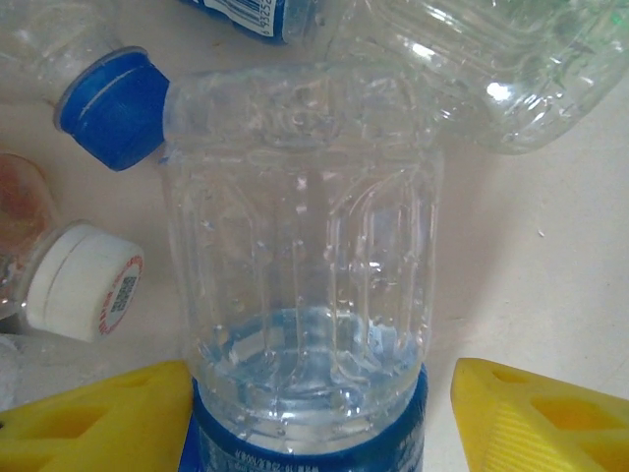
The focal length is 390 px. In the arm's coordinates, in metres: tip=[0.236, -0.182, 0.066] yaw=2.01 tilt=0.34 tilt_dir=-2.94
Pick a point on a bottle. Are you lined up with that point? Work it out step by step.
Bottle: at (69, 275)
Going straight down, the gripper lands at: (309, 314)
Offset right in the image ≈ -0.062 m
Offset up in the image ≈ 0.026 m
Image right, in the arm's axes = (cos(yaw), sin(yaw)) = (cos(2.01), sin(2.01)) = (-0.425, 0.905)
Image up, in the arm's axes = (-sin(yaw), cos(yaw)) = (-0.905, -0.425)
Move = offset right × image right + offset up × image up = -0.062 × (-0.425, 0.905) + 0.026 × (-0.905, -0.425) = (0.003, -0.067) m
Target = tip + move = (0.236, -0.182) + (0.003, -0.067) = (0.239, -0.249) m
Distance to move = √(0.003² + (-0.067)²) = 0.067 m
Lined up (within 0.02 m)? 0.067 ≥ 0.02, so no
